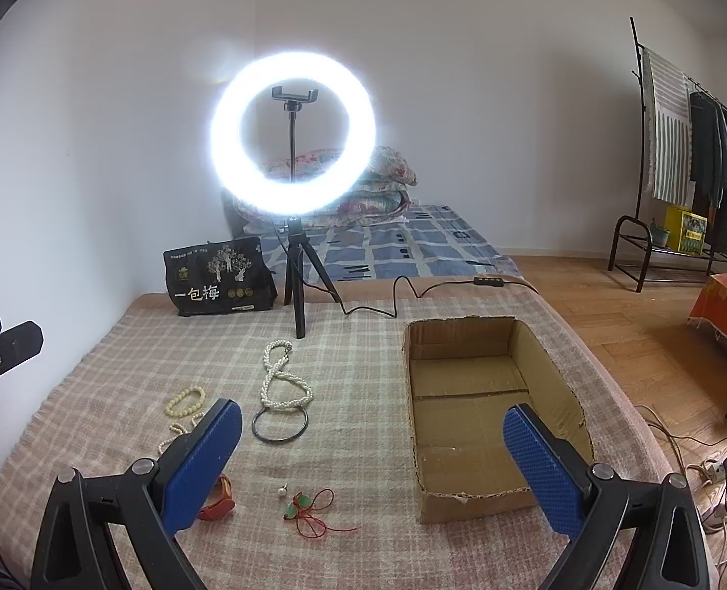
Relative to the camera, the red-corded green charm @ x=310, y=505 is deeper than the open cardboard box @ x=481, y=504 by 59 mm.
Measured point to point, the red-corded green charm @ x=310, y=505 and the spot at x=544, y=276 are 1658 mm apart.
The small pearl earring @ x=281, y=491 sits 262 mm from the camera.
